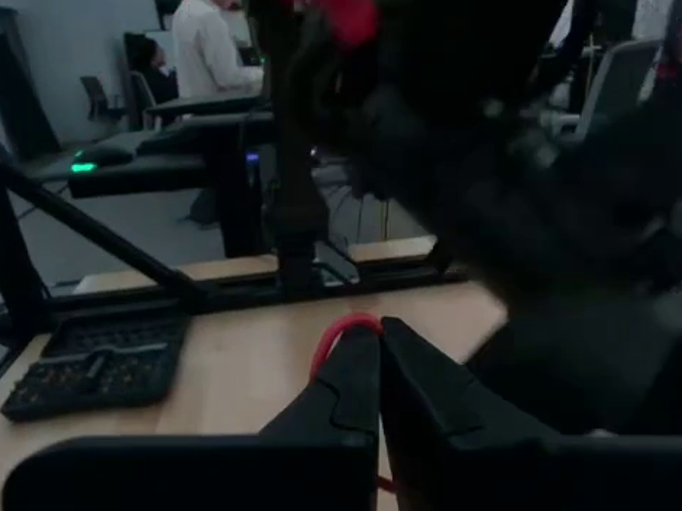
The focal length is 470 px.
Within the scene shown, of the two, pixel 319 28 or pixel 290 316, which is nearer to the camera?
pixel 319 28

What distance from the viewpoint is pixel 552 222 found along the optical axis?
0.513 feet

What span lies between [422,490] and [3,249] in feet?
2.15

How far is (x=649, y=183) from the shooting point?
5.73 inches

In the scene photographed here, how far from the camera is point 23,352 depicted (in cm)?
57.4

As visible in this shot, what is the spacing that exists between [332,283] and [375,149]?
47.8 centimetres

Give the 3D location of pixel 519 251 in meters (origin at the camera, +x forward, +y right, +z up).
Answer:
(0.160, 0.060, 0.001)

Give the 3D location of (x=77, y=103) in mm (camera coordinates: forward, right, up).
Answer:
(4703, -2682, 1546)

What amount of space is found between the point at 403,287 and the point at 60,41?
5.22 m

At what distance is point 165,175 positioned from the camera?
0.97 metres

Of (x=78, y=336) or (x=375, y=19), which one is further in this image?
(x=78, y=336)

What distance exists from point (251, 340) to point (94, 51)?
16.690 ft

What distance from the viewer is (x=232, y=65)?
2.00 metres

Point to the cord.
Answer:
[355, 320]

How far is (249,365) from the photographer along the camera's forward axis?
0.52 m

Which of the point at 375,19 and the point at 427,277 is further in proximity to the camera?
the point at 427,277

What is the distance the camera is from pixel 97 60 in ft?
15.08

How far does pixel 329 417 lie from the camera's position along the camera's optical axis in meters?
0.06
